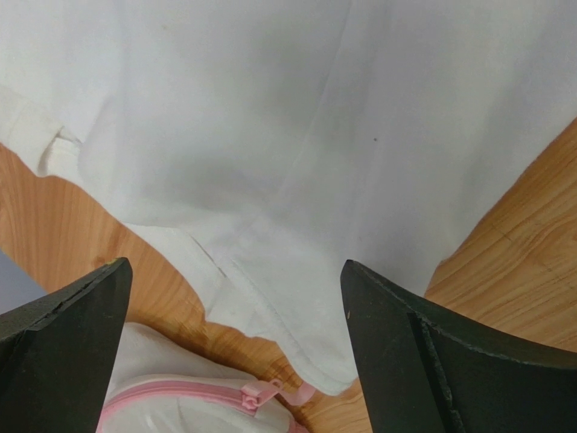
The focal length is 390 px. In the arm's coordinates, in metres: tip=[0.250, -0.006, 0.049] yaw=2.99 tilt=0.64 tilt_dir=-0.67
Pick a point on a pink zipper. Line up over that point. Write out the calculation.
Pink zipper: at (194, 389)
Spot straight below the gripper: (288, 220)
Offset right in the picture ≈ -0.037 m
Offset up in the picture ≈ -0.118 m
Picture right, in the arm's axes = (cos(yaw), sin(yaw)) = (cos(2.99), sin(2.99)) = (-0.989, 0.151)
Picture up, in the arm's axes = (-sin(yaw), cos(yaw)) = (-0.151, -0.989)
Move = offset right * picture right + offset up * picture up = -0.037 * (-0.989, 0.151) + (-0.118) * (-0.151, -0.989) = (0.054, 0.111) m
Target = tip + move = (0.250, -0.006) + (0.054, 0.111) = (0.304, 0.105) m
Distance to move = sqrt(0.054^2 + 0.111^2) = 0.123 m
Already lined up (within 0.02 m)? 0.123 >= 0.02, so no
